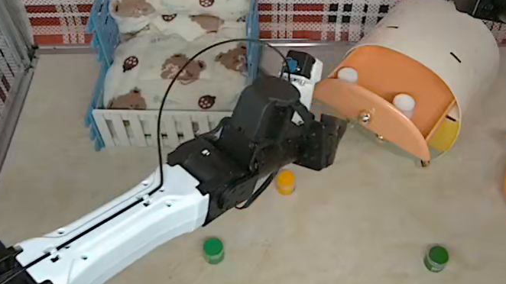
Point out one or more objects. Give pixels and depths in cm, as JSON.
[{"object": "green paint can", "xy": [437, 259], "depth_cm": 89.7}]
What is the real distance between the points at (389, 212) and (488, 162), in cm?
22.5
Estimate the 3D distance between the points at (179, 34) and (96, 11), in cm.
17.5
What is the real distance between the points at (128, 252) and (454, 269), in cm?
60.9
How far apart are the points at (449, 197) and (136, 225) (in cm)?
66.7
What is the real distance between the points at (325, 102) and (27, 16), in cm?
74.0
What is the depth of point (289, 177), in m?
1.008
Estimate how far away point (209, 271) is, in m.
0.917
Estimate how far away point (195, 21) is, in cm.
112.8
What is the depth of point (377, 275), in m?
0.907
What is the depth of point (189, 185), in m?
0.560
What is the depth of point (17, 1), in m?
1.206
